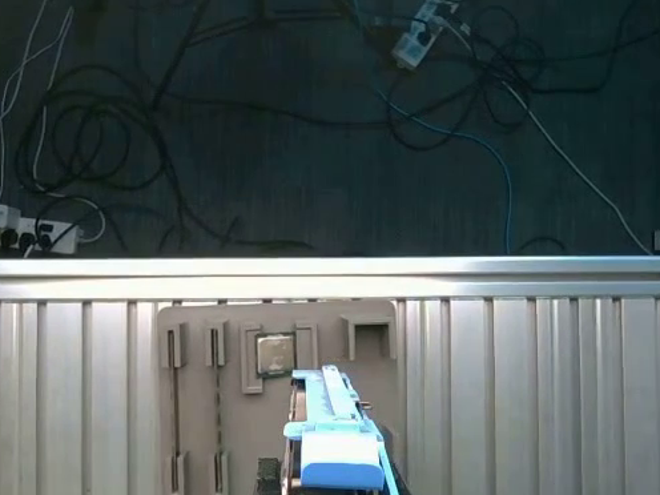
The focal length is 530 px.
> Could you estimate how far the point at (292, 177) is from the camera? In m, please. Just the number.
1.30
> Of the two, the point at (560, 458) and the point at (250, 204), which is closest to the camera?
point at (560, 458)
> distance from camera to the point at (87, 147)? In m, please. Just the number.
1.27
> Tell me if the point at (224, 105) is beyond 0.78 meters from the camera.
Yes
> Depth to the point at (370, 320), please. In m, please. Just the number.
0.43
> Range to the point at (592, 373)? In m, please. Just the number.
0.48
